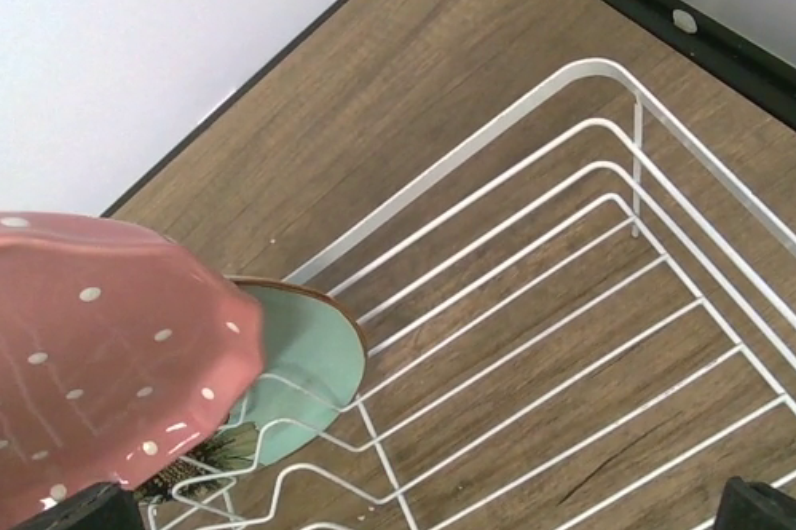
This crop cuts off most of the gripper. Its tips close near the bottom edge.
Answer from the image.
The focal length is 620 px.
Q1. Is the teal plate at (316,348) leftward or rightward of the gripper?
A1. Left

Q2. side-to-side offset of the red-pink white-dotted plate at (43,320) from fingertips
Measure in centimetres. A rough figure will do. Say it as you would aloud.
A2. Left twelve centimetres

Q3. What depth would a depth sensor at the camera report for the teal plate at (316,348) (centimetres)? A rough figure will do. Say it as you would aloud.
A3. Thirty-three centimetres

